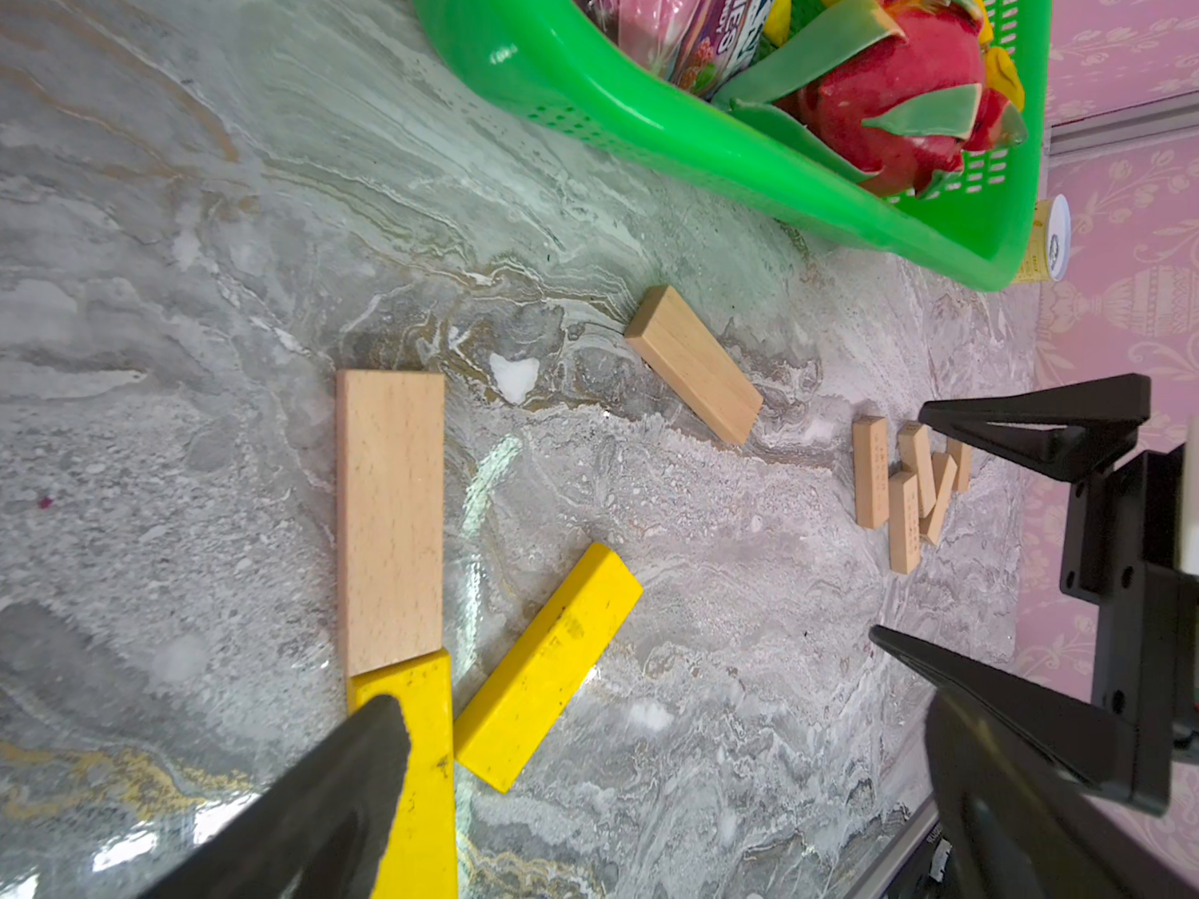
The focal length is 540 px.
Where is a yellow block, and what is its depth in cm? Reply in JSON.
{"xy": [521, 701], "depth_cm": 20.9}
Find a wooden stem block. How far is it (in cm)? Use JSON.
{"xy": [873, 457], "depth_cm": 39.0}
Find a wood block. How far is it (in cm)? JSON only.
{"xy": [670, 337], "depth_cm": 24.8}
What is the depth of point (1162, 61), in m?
0.56
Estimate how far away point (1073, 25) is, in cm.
51.5
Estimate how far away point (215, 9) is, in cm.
14.6
